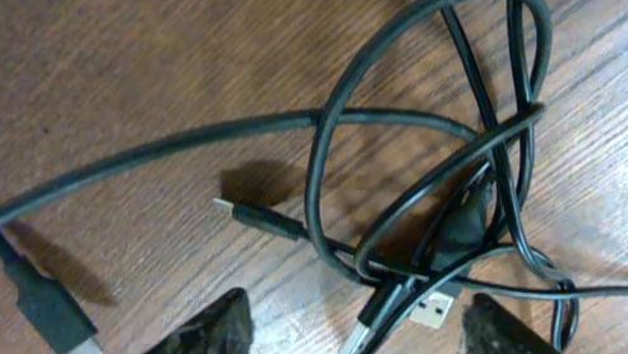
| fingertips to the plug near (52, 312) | 107 mm |
